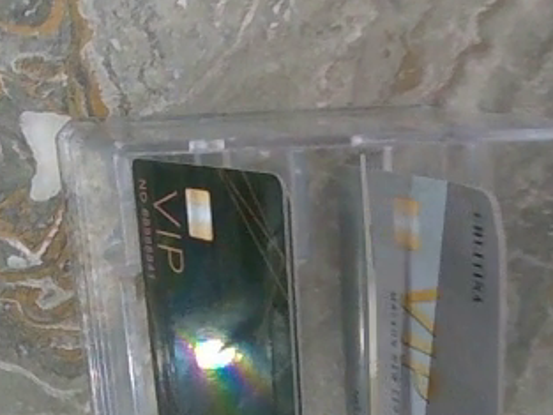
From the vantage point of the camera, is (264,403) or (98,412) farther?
(98,412)

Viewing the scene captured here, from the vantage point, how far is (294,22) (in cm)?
17.7

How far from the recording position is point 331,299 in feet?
0.605

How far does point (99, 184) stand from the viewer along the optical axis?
0.178m

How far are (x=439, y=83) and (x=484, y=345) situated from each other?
0.272 ft

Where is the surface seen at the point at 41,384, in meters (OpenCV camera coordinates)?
(-0.060, 0.046, 0.186)

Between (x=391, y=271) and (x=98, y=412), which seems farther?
(x=98, y=412)

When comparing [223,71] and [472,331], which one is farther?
[223,71]

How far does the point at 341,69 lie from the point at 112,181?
6.5 cm

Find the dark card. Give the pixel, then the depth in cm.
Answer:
(218,336), 14.8 cm

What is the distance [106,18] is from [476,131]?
99 mm

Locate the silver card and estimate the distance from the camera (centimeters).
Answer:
(456, 318), 13.2 centimeters

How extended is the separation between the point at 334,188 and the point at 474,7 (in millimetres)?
61

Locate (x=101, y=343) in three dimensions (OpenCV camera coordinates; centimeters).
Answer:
(-4.5, 3.6, 18.6)

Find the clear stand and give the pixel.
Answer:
[324,129]

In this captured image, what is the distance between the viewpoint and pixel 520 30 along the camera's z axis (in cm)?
18.4

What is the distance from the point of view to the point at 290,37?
0.581ft

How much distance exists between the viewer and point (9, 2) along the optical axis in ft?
0.553

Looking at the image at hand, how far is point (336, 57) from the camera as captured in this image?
179 millimetres

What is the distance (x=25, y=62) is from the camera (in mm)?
171
